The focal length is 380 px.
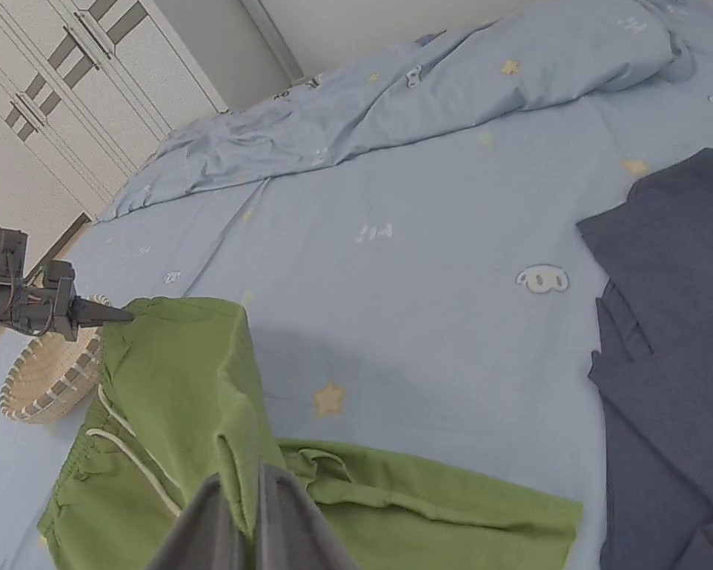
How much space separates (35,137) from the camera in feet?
5.282

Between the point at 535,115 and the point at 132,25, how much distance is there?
4.445 feet

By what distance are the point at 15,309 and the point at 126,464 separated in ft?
0.756

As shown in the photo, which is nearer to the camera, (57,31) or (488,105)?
(488,105)

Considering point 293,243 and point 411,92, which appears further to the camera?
point 411,92

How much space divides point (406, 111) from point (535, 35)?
26.7 cm

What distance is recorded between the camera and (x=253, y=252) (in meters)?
0.606

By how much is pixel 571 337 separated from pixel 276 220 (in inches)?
19.13

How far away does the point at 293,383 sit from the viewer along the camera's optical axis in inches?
15.92

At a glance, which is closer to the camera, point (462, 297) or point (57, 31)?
point (462, 297)

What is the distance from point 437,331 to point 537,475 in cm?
16.1

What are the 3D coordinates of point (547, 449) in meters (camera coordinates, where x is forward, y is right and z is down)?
(0.277, 0.149, 0.120)

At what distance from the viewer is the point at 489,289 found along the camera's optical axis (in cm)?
39.5

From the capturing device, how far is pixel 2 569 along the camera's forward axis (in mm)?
301

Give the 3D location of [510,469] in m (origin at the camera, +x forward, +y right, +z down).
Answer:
(0.277, 0.121, 0.135)

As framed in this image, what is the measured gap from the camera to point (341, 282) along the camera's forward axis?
48.4 centimetres

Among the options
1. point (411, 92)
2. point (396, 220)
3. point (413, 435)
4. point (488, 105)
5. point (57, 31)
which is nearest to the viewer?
point (413, 435)

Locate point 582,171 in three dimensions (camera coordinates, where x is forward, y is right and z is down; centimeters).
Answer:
(45.0, 28.1, -13.2)

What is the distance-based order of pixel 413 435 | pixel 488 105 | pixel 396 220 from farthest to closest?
1. pixel 488 105
2. pixel 396 220
3. pixel 413 435

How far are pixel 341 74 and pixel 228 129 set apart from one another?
321 millimetres

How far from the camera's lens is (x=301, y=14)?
1.435 meters

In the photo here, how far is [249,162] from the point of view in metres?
0.821

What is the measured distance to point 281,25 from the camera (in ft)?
4.861
